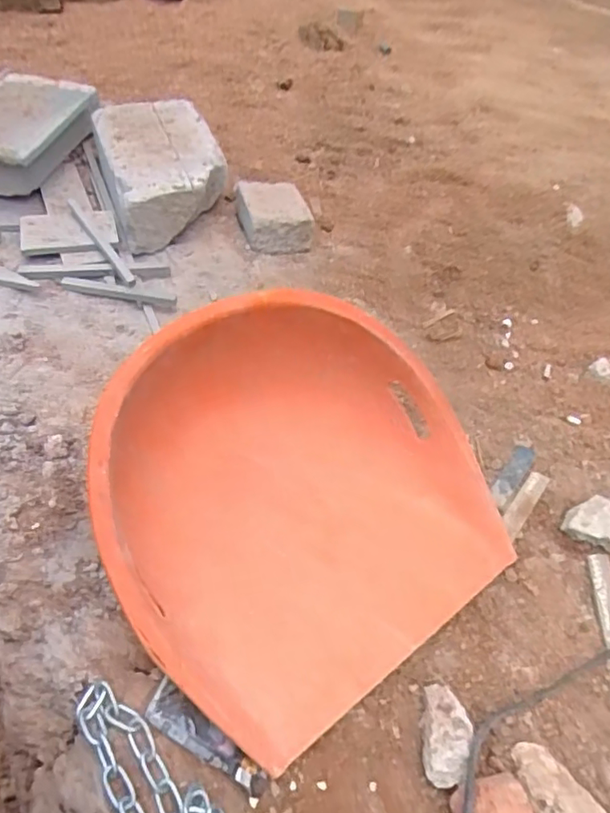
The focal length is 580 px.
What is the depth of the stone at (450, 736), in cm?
56.1
